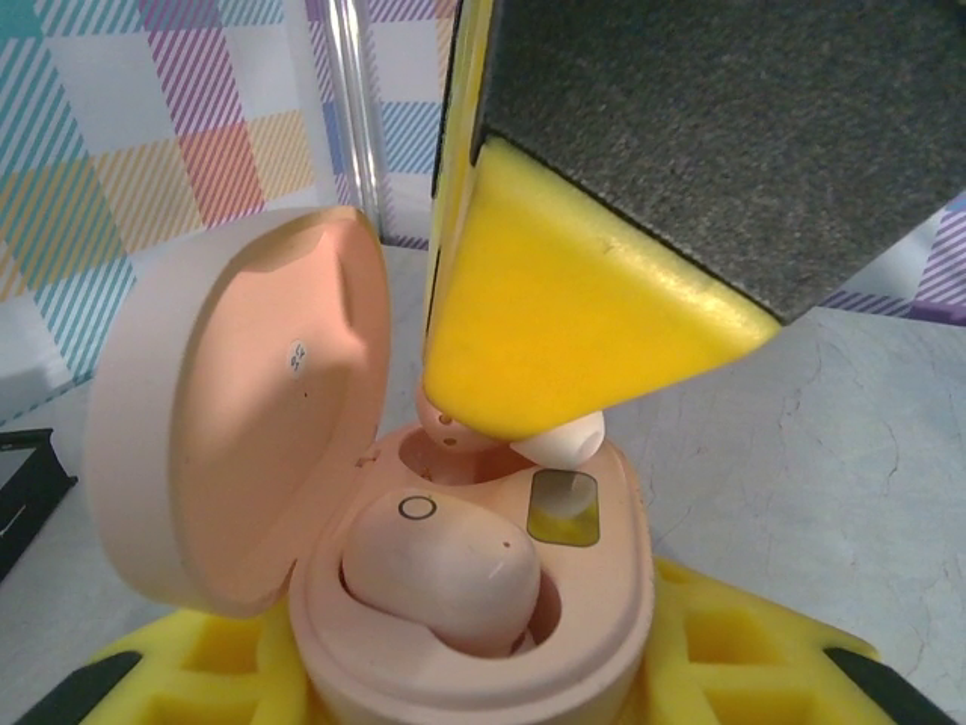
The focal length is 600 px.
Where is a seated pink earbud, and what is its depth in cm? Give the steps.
Location: (433, 559)
Opposite edges: (355, 521), (533, 610)
Apparent size = √((533 − 355)² + (610 − 521)²) = 199 px
True size ≈ 2.4 cm
Distance from the camera = focal length × true size / apparent size = 600 × 2.4 / 199 = 7.2 cm
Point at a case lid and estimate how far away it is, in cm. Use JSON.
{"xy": [196, 461], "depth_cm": 6.4}
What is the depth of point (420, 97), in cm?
72.8
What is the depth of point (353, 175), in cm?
78.9
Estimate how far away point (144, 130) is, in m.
0.533
